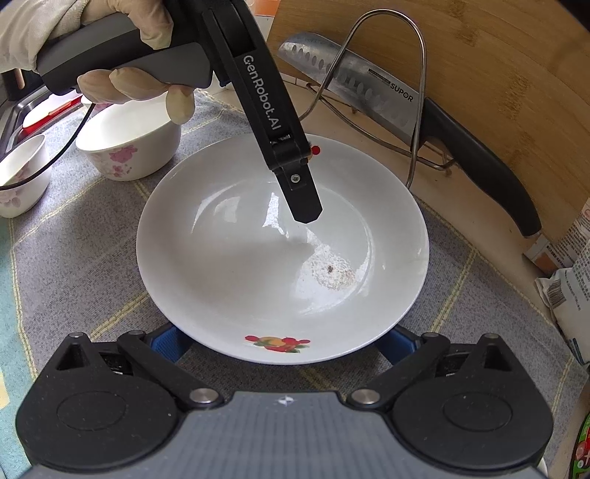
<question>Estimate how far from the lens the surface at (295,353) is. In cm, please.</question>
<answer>10.5 centimeters</answer>
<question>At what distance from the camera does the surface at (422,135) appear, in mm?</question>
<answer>180 millimeters</answer>
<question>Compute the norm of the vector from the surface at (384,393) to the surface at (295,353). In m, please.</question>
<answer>0.053 meters</answer>
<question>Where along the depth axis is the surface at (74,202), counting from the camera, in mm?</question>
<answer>208 millimeters</answer>
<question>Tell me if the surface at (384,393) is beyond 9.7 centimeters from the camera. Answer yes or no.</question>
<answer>no</answer>
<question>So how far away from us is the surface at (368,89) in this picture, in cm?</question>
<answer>19.6 centimeters</answer>
